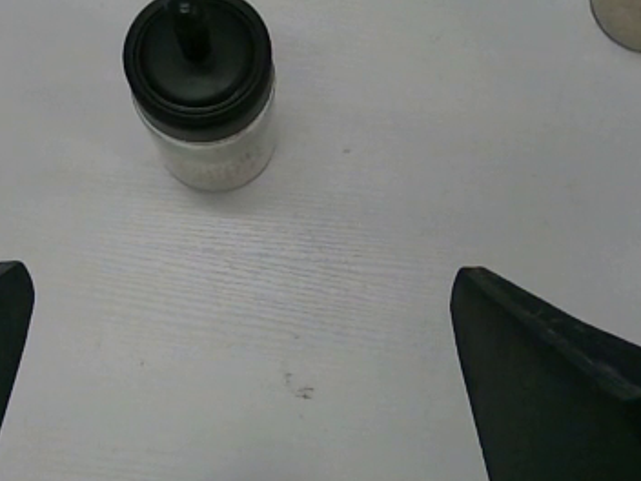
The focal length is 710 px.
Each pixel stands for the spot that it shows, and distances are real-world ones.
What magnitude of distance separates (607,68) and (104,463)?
0.34m

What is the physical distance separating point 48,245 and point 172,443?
0.12 m

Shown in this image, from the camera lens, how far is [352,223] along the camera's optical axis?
0.38 metres

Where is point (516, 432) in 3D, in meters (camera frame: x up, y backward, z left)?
(-0.030, -0.117, -0.031)

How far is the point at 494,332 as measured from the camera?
4.99 inches

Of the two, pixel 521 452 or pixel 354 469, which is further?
pixel 354 469

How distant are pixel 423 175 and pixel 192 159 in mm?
132

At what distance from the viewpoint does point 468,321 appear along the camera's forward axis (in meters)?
0.14

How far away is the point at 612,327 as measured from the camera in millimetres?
381

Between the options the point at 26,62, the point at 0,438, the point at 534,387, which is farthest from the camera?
the point at 26,62

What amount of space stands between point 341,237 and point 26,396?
0.18m

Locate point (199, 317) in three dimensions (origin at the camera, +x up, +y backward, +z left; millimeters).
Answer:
(-40, -369, 63)

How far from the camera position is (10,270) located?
0.14m

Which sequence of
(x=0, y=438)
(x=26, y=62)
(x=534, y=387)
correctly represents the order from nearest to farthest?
(x=534, y=387) → (x=0, y=438) → (x=26, y=62)

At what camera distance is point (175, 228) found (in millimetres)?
376

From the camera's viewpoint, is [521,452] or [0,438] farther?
[0,438]

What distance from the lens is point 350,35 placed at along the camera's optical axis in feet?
1.32

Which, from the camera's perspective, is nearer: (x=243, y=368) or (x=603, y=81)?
(x=243, y=368)

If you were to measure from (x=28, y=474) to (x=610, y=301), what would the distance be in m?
0.31

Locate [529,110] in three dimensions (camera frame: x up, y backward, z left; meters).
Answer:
(0.073, -0.401, -0.115)

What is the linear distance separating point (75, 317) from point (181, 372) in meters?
0.06

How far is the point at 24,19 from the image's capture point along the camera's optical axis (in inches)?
15.48

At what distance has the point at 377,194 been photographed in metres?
0.39
